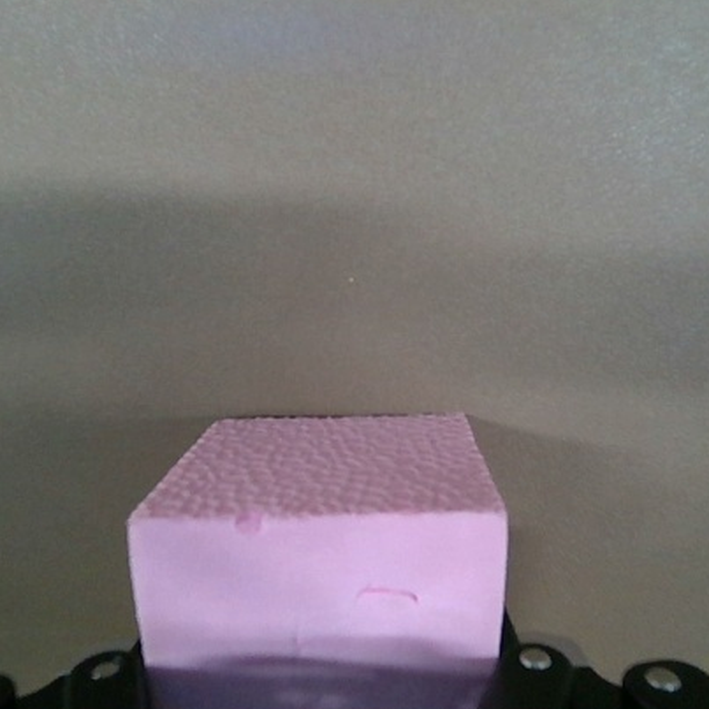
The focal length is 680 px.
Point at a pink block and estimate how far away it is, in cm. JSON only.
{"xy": [322, 539], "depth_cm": 9.8}
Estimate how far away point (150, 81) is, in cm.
14.9
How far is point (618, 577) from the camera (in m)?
0.171
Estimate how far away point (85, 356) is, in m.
0.166
